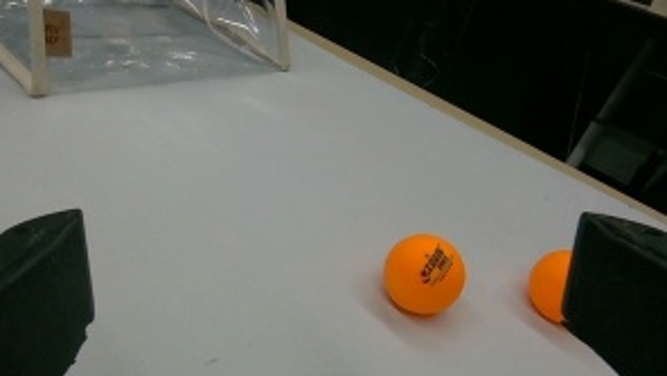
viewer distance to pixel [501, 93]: 180.1 cm.
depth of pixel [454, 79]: 216.7 cm.
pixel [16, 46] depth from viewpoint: 38.0 cm.
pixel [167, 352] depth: 19.3 cm.
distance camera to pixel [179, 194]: 28.0 cm.
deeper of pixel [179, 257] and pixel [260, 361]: Pixel [179, 257].
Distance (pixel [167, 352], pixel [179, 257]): 5.7 cm.
